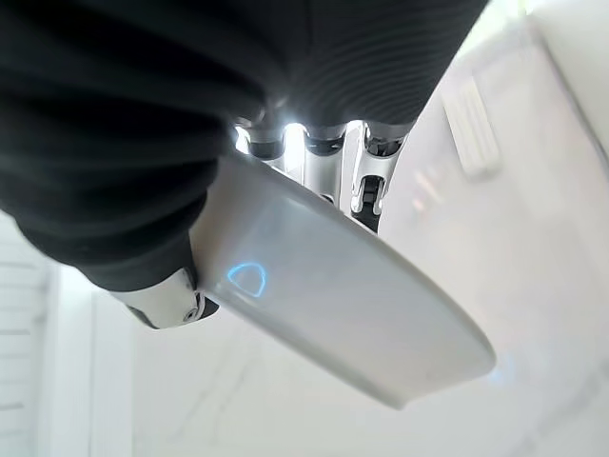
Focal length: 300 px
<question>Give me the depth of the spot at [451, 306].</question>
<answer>Roughly 10.4cm</answer>
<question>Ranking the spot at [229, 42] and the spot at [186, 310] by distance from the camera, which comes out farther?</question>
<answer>The spot at [186, 310]</answer>
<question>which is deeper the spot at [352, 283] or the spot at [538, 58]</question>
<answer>The spot at [538, 58]</answer>
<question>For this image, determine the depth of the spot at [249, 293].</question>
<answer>Roughly 10.3cm</answer>
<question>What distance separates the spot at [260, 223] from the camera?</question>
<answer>Roughly 9.1cm</answer>
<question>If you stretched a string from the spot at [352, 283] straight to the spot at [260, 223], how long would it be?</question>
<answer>Roughly 3.6cm</answer>
